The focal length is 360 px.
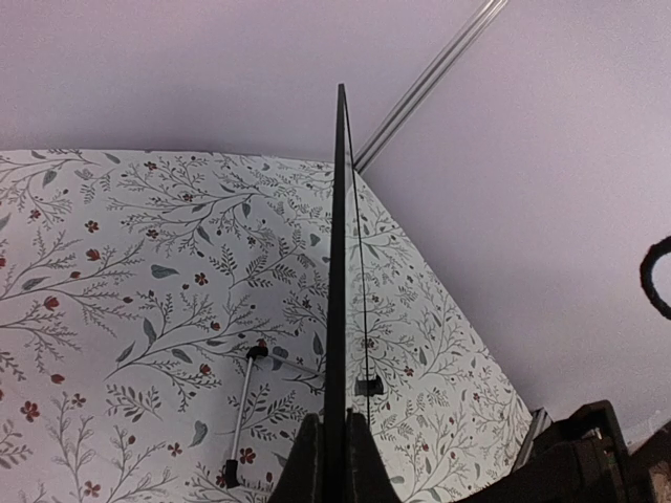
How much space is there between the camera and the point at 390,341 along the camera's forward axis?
50.9 cm

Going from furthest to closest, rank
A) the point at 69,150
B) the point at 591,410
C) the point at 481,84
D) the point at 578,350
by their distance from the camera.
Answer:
1. the point at 481,84
2. the point at 578,350
3. the point at 69,150
4. the point at 591,410

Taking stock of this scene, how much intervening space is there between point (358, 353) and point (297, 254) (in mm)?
166

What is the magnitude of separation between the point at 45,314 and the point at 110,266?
0.090m

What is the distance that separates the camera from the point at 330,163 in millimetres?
774

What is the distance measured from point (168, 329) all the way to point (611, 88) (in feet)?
2.631

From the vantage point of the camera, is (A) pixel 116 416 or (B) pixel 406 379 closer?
(A) pixel 116 416

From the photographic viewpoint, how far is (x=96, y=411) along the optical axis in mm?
232

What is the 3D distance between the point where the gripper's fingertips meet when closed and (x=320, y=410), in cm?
30.1

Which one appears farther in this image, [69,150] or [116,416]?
[69,150]

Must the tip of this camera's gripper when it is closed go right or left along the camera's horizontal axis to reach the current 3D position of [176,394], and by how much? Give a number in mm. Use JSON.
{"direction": "left", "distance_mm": 143}

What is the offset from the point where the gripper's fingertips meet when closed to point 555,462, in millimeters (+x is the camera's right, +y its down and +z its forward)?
(85, 31, 8)

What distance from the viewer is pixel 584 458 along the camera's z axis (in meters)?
0.097

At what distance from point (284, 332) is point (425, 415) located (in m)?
0.230

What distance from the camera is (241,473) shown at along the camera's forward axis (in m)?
0.271

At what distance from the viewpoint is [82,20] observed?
0.893 feet

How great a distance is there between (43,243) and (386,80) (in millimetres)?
658

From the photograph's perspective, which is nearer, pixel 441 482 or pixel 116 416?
pixel 116 416

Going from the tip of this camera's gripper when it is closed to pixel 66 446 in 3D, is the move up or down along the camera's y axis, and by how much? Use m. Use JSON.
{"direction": "down", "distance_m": 0.106}

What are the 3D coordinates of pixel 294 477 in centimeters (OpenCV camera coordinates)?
(-0.8, 4.7, 6.2)

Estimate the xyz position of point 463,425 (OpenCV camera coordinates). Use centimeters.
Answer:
(20.0, 27.3, 47.3)

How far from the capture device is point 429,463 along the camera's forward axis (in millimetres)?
391

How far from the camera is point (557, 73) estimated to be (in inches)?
21.67

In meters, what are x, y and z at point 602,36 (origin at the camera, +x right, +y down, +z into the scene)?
(0.524, -0.409, 0.471)

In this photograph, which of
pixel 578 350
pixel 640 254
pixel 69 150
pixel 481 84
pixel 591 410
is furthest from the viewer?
pixel 481 84

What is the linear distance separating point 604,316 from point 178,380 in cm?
70.8

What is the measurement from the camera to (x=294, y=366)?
0.386m
